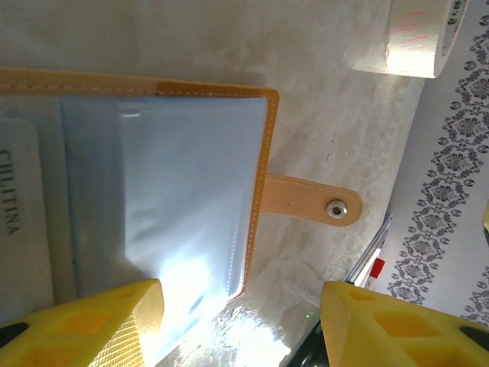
Q1. What's the lateral misalignment of the tape roll relative to the jaws?
A1. Right: 132 millimetres.

Q2. What's the image-vertical offset of the tape roll from the gripper's line in the wrist camera?
A2. Up: 81 millimetres.

Q3. Say the depth of the tape roll.
A3. ~216 millimetres.

